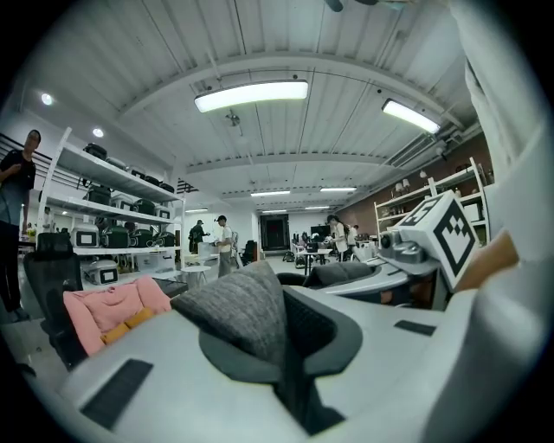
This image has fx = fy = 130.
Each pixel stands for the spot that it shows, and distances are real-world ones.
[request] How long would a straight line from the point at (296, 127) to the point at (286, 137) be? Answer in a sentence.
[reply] Taking depth into account, the point at (296, 127) and the point at (286, 137) are 0.295m apart.
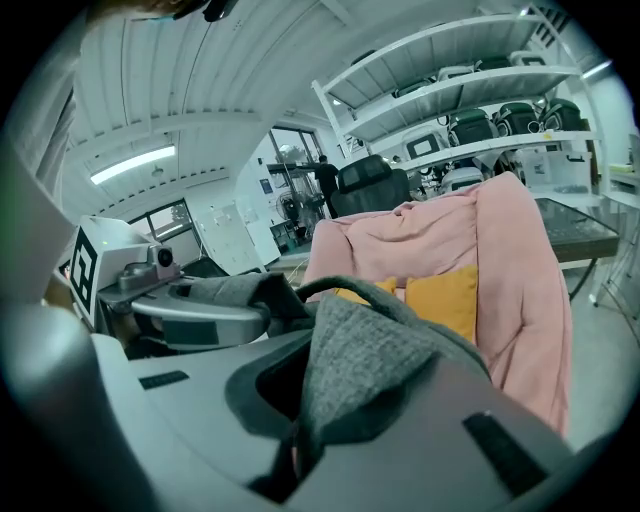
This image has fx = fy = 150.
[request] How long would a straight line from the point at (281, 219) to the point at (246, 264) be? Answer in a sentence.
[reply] Taking depth into account, the point at (281, 219) and the point at (246, 264) are 1.851m apart.
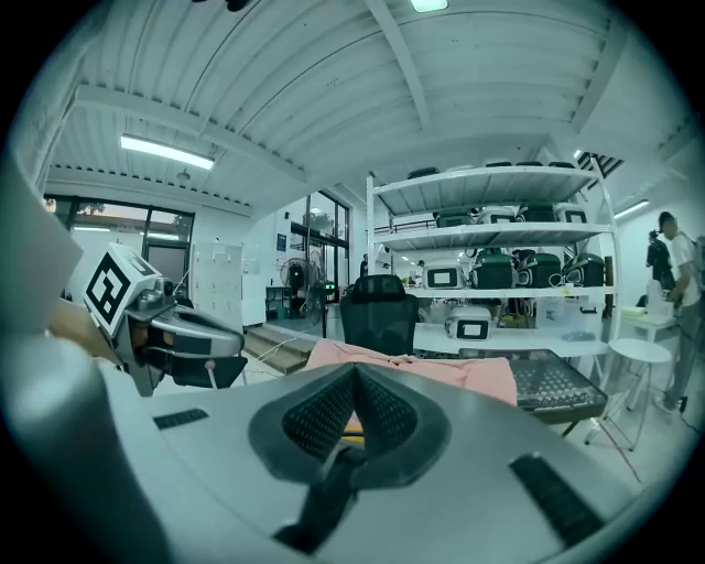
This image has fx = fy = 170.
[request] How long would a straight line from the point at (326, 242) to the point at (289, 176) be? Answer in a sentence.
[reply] Taking depth into account, the point at (326, 242) and the point at (289, 176) are 4.342m apart.
